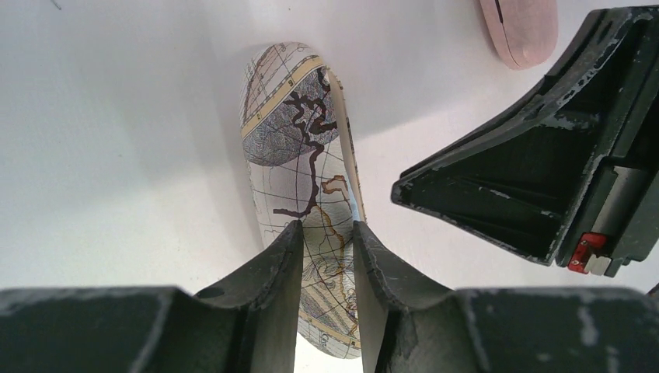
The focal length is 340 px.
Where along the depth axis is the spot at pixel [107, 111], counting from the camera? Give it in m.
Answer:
About 0.17 meters
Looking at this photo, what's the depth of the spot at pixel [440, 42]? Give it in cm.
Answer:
About 26 centimeters
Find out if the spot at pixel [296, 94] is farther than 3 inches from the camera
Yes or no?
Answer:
Yes
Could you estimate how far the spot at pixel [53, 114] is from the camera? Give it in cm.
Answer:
About 16 centimeters
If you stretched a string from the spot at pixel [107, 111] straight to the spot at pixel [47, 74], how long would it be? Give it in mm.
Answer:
About 29 millimeters
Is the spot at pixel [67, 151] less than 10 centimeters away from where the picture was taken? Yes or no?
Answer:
No
